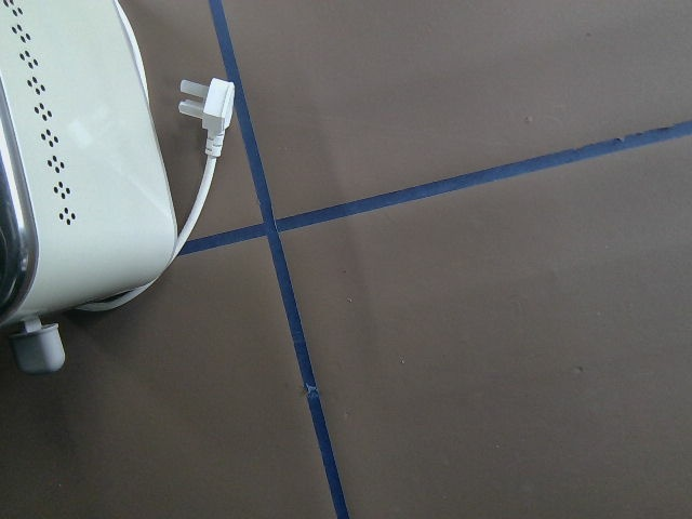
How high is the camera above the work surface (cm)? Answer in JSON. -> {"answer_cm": 39.0}
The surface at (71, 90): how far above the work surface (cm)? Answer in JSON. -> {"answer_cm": 11.8}
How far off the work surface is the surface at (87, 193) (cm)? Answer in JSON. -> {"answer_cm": 12.6}
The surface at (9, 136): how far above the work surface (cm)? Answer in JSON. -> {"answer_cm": 17.5}
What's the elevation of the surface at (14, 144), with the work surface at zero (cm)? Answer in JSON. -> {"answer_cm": 17.4}
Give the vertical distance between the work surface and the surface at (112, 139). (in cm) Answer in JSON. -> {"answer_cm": 8.5}
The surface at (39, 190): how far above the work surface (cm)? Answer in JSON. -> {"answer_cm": 16.6}
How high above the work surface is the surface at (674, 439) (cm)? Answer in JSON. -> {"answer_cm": 0.0}
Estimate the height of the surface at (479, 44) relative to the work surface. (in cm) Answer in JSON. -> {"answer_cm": 0.0}
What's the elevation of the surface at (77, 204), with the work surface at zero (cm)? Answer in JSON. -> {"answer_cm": 13.8}
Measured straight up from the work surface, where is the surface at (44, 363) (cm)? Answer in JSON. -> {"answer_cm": 13.5}
